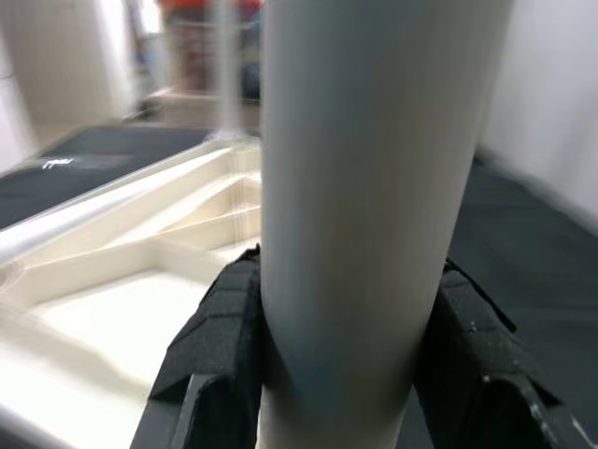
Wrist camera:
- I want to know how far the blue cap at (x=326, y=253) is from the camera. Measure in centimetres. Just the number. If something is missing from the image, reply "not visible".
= not visible
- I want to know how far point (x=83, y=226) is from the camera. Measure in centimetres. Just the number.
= 35.1
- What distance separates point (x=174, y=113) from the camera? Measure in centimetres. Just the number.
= 100.9
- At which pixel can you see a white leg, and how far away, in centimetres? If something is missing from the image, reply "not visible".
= (x=374, y=186), 5.3 cm
